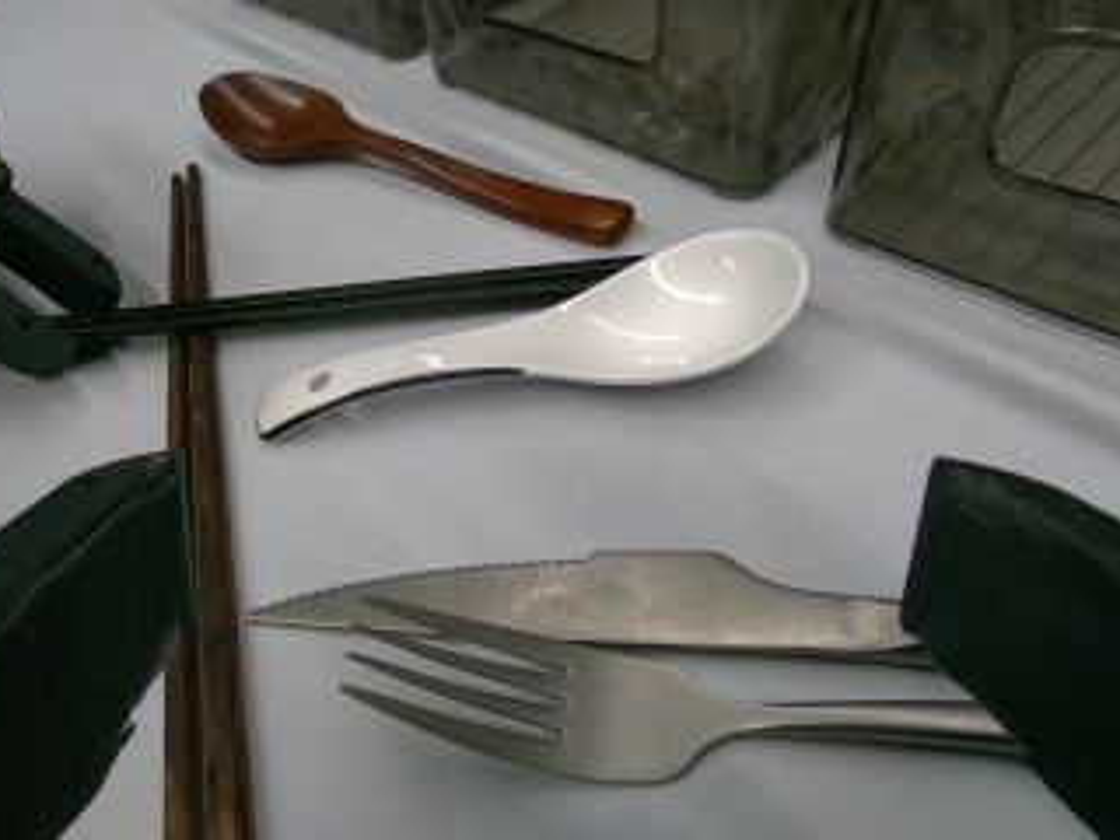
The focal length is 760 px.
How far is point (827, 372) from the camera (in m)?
0.177
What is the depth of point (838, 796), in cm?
11.9
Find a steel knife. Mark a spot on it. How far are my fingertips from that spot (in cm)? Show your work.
Where the fingertips would meet: pixel (528, 464), depth ~ 11.2 cm
Steel knife: pixel (603, 593), depth ~ 14.7 cm
Ahead = object depth - fingertip depth = 14.7 - 11.2 = 3.5 cm
Right of the fingertips ~ 1.7 cm
Down from the fingertips ~ 2.7 cm
Total distance = sqrt(ahead**2 + right**2 + down**2) = sqrt(3.5**2 + 1.7**2 + 2.7**2) = 4.7 cm
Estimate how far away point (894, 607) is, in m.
0.136
